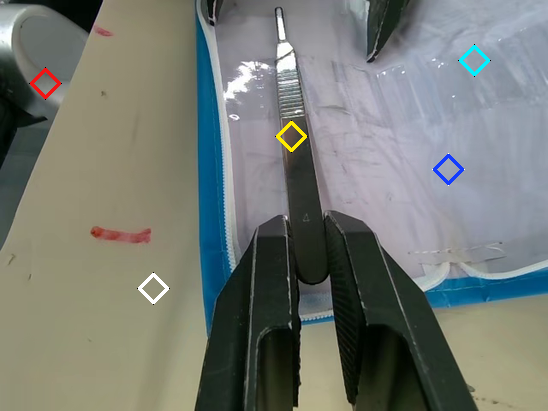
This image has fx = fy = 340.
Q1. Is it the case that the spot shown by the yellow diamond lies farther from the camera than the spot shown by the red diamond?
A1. no

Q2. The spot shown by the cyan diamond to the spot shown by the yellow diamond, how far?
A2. Estimated: 8.9 cm.

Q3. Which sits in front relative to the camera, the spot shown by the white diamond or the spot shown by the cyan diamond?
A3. The spot shown by the white diamond, by the look of it.

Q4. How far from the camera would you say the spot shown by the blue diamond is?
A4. 12.3 cm from the camera.

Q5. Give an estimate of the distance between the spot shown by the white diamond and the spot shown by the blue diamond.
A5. Straight line: 11.2 cm.

